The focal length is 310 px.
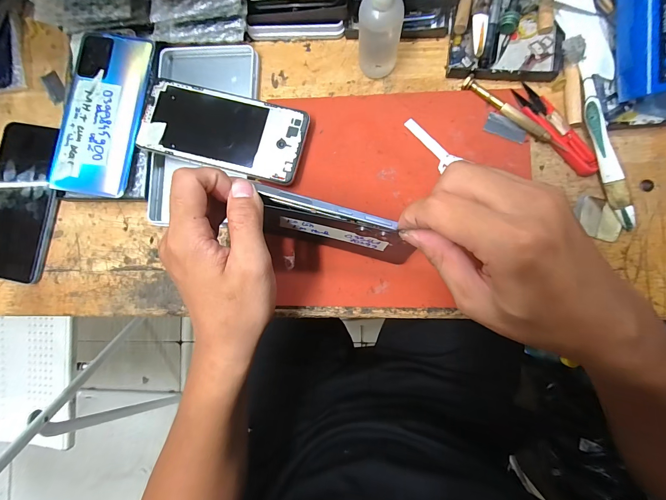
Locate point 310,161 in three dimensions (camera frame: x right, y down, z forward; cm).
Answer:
(-2.2, -8.6, 30.5)

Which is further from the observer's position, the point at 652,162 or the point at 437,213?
the point at 652,162

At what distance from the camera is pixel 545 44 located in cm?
29.0

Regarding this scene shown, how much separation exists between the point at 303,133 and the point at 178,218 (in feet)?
0.49

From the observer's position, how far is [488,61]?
290 mm

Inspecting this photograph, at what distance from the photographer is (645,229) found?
277mm

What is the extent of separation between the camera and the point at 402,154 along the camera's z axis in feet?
0.98

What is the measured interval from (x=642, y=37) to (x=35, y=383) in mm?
1023

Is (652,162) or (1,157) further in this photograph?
(1,157)

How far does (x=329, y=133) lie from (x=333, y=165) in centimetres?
3.1

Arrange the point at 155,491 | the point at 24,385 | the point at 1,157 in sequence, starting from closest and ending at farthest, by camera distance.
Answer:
the point at 155,491 → the point at 1,157 → the point at 24,385

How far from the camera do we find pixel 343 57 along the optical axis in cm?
31.4

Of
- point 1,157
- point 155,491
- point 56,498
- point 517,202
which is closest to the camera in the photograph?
point 517,202

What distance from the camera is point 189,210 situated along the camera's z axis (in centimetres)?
19.9

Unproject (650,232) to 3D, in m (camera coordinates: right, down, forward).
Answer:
(0.279, -0.015, 0.276)

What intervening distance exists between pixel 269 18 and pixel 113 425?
126.4 cm

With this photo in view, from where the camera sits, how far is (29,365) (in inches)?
24.70

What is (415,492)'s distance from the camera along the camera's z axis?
28.1 cm

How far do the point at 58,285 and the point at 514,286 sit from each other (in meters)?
0.41

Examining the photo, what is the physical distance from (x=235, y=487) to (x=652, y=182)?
458 mm

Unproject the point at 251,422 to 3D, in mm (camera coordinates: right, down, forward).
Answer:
(-104, 221, 402)

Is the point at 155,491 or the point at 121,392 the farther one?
the point at 121,392

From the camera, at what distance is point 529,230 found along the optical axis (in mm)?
146
